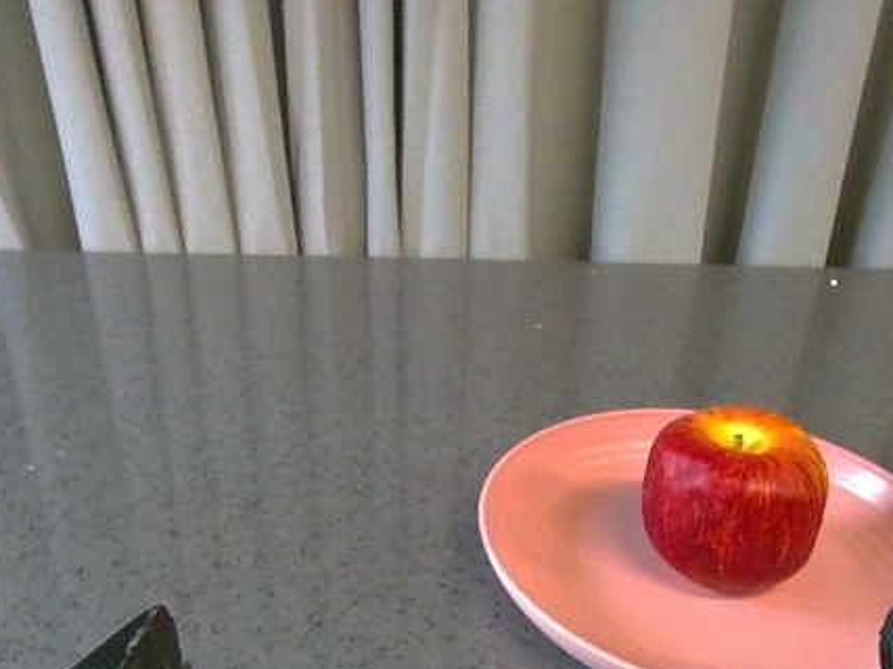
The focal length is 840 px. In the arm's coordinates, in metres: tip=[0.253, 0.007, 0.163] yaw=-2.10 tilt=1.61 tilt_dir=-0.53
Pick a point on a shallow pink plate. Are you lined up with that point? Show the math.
Shallow pink plate: pixel (783, 655)
Where the gripper would land, going straight down: below the picture
Offset right in the picture ≈ 0.125 m
Offset up in the picture ≈ 0.159 m
Picture right, in the arm's axes = (cos(yaw), sin(yaw)) = (cos(-2.10), sin(-2.10)) = (-0.505, -0.863)
Picture up, in the arm's axes = (-sin(yaw), cos(yaw)) = (0.863, -0.505)
Move = offset right × picture right + offset up × picture up = 0.125 × (-0.505, -0.863) + 0.159 × (0.863, -0.505) = (0.074, -0.188) m
Target = tip + move = (0.253, 0.007) + (0.074, -0.188) = (0.327, -0.181) m
Distance to move = √(0.074² + (-0.188)²) = 0.202 m
Lined up (within 0.02 m)? 0.202 ≥ 0.02, so no
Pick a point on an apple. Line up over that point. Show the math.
Apple: pixel (737, 481)
Where the gripper would land, going straight down: below the picture
Offset right in the picture ≈ 0.102 m
Offset up in the picture ≈ 0.181 m
Picture right, in the arm's axes = (cos(yaw), sin(yaw)) = (cos(-2.10), sin(-2.10)) = (-0.505, -0.863)
Picture up, in the arm's axes = (-sin(yaw), cos(yaw)) = (0.863, -0.505)
Move = offset right × picture right + offset up × picture up = 0.102 × (-0.505, -0.863) + 0.181 × (0.863, -0.505) = (0.105, -0.179) m
Target = tip + move = (0.253, 0.007) + (0.105, -0.179) = (0.358, -0.172) m
Distance to move = √(0.105² + (-0.179)²) = 0.208 m
Lined up already (within 0.02 m)? 0.208 ≥ 0.02, so no
